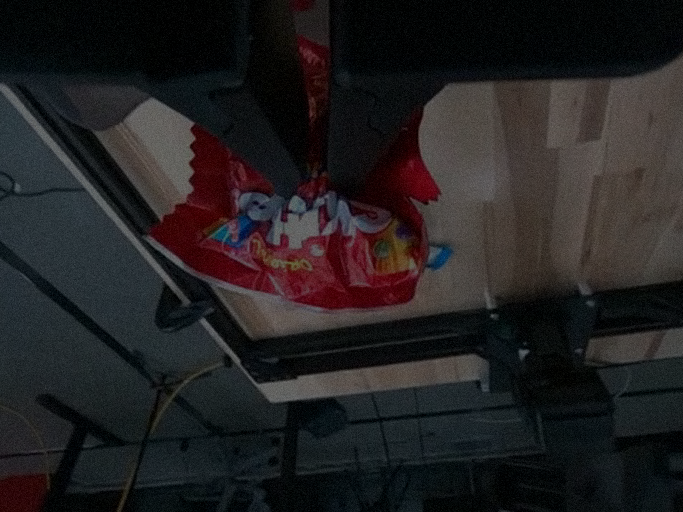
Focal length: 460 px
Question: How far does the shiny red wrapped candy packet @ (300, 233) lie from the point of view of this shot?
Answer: Roughly 10.6 cm

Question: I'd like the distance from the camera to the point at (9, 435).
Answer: Roughly 310.5 cm

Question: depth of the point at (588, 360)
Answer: Roughly 64.4 cm

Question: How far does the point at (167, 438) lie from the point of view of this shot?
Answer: Roughly 312.1 cm

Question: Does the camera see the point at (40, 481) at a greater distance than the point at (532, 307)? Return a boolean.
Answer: True

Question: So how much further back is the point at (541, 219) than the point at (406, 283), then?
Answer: Roughly 33.2 cm

